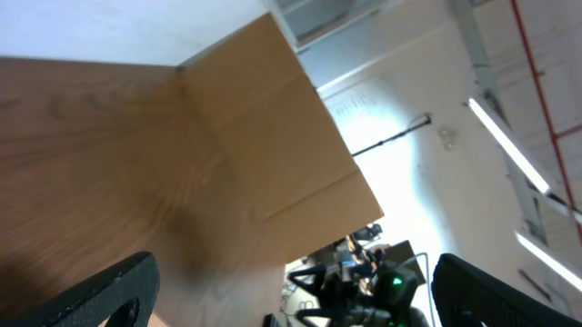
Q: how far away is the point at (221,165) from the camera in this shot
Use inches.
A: 38 inches.
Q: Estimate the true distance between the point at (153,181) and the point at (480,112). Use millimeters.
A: 3662 millimeters.
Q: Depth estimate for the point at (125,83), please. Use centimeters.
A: 67 centimeters.
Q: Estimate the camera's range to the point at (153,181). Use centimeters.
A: 61 centimeters.
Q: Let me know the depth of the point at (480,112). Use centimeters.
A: 331 centimeters.
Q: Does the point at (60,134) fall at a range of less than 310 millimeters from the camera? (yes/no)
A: No.
